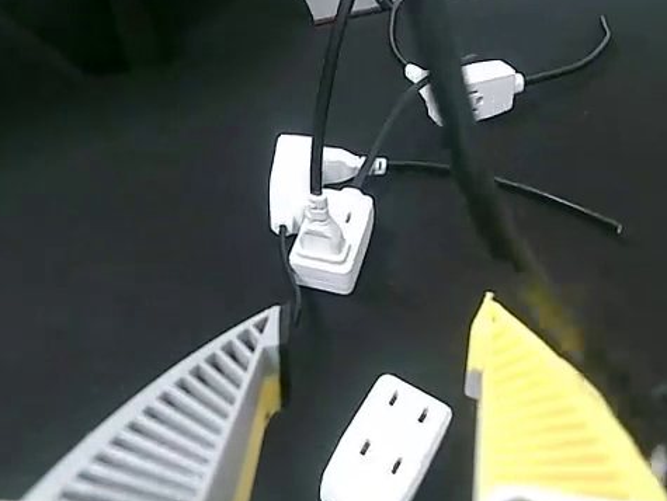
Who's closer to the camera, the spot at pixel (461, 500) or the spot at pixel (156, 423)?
The spot at pixel (156, 423).
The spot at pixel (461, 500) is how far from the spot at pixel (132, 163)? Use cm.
25.2 cm.
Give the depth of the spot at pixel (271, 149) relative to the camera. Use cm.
37.0 cm.
